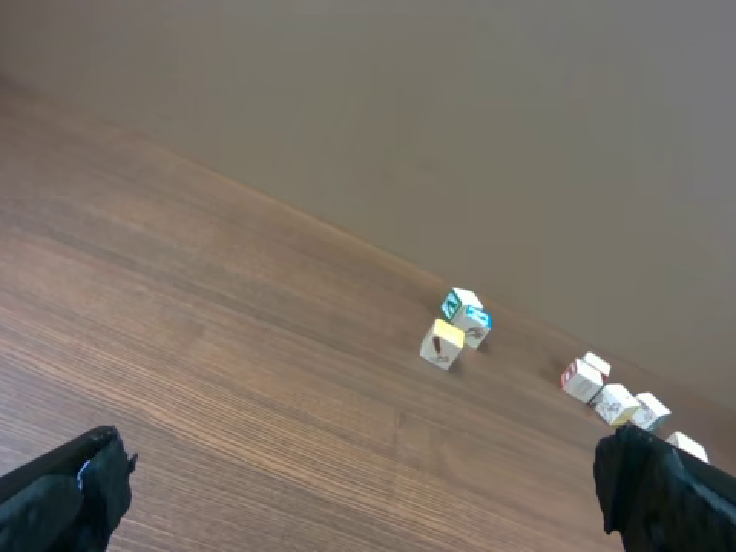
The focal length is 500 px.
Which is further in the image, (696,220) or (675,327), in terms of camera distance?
(675,327)

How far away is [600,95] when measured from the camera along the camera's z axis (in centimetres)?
53.8

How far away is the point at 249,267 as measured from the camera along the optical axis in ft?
1.559

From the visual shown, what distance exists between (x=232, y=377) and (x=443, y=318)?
0.916 ft

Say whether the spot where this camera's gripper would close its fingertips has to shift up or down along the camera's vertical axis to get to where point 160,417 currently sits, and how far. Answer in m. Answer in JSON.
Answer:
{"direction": "down", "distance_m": 0.051}

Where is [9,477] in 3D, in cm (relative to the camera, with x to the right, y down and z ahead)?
(-5.1, 2.9, 7.1)

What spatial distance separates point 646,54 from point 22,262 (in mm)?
604

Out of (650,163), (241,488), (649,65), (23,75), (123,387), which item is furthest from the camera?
(23,75)

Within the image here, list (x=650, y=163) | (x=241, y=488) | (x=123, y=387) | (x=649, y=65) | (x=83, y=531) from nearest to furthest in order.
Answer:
1. (x=83, y=531)
2. (x=241, y=488)
3. (x=123, y=387)
4. (x=649, y=65)
5. (x=650, y=163)

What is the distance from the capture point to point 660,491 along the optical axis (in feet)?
0.258

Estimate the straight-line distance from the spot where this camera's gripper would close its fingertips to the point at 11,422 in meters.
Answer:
0.248

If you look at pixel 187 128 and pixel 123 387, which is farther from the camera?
pixel 187 128

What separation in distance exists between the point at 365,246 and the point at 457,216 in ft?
0.395

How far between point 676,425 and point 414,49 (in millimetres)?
531

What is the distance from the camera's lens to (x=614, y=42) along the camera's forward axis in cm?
51.2

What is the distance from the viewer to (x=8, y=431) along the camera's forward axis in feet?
0.824

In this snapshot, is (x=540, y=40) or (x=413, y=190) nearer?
(x=540, y=40)

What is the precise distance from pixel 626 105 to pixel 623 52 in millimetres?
54

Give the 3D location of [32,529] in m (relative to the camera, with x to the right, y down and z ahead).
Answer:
(-0.048, 0.036, 0.070)

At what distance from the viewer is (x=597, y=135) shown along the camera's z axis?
0.556 m

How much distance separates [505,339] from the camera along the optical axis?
0.577 m

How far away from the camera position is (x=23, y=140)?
1.618 feet

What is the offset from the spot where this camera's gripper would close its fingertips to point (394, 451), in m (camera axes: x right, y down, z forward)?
(0.020, 0.092, 0.260)

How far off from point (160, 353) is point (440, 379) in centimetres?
24.2

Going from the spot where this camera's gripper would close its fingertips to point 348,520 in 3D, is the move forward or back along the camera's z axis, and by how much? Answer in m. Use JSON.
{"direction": "forward", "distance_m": 0.198}

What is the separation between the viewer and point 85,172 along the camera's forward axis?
1.614 feet

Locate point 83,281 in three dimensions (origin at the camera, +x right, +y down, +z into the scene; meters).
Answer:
(-0.208, 0.004, 0.364)
